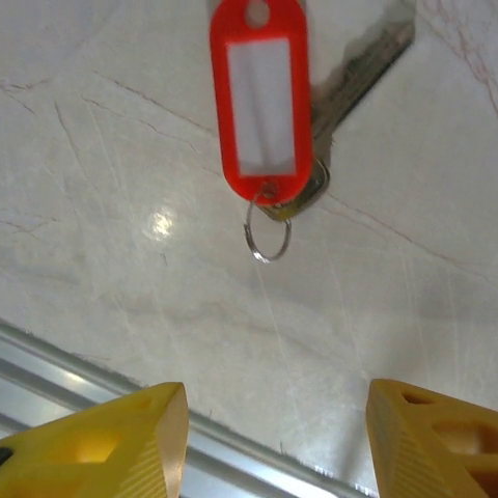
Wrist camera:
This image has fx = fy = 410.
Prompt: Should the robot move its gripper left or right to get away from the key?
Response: left

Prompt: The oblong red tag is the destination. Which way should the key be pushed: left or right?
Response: left

